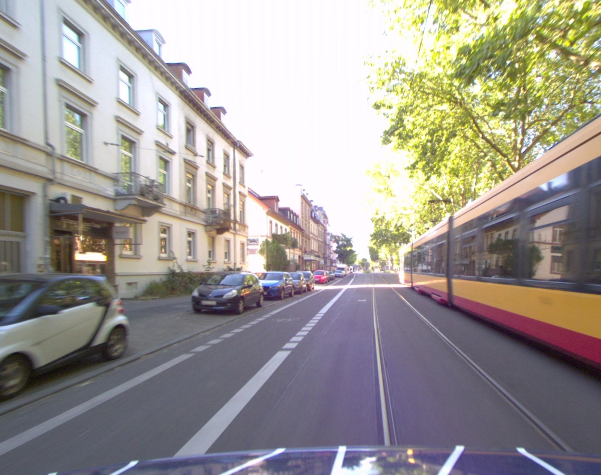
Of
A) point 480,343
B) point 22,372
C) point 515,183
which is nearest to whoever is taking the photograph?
point 22,372

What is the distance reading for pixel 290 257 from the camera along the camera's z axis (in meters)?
44.9

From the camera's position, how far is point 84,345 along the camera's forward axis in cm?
590

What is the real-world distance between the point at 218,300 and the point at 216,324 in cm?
126

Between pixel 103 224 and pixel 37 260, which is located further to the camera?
pixel 103 224

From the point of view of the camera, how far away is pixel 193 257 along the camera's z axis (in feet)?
76.2

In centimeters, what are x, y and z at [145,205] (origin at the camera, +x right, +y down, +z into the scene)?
(-690, -136, 1721)

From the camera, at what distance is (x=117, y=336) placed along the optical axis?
690cm

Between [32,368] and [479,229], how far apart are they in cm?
856

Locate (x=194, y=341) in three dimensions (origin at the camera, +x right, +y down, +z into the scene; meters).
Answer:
(-2.55, 2.61, 8.74)

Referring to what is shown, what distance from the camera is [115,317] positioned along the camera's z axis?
668 cm

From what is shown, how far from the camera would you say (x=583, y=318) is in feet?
12.1

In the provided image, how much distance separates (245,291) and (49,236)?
22.1 ft

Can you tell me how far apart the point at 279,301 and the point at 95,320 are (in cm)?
1297

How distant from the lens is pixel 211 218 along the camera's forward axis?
86.4 ft

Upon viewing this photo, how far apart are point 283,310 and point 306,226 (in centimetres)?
5109

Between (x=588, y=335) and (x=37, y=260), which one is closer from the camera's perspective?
(x=588, y=335)

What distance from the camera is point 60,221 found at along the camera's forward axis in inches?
534

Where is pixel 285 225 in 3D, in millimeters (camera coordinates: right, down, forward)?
(-1601, -1393, 48607)

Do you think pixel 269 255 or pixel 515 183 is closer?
pixel 515 183

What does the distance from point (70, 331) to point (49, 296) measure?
1.97ft

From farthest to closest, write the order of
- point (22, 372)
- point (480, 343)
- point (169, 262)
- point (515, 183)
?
point (169, 262) → point (480, 343) → point (515, 183) → point (22, 372)

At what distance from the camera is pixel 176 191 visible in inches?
840
